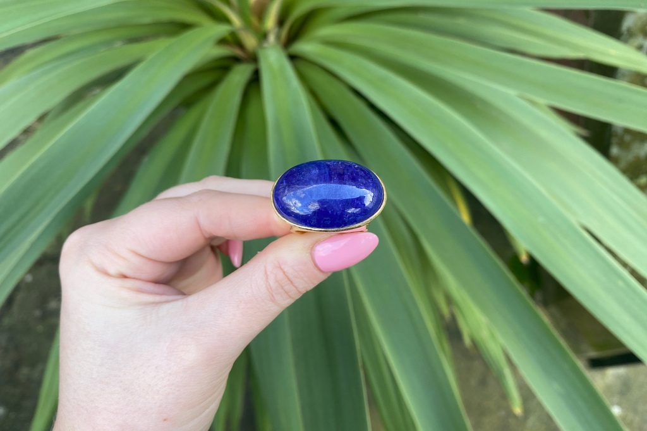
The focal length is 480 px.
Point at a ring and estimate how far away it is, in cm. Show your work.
Pixel: (328, 196)
Edges: (272, 197), (385, 196)
Size in pixels = sqrt((385 - 272)^2 + (197 - 196)^2) = 113 px
Real size: about 2.9 cm
Depth = focal length * real size / size in pixels = 480 * 2.9 / 113 = 12.3 cm
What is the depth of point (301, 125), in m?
0.166
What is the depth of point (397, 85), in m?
0.179
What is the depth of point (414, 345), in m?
0.155
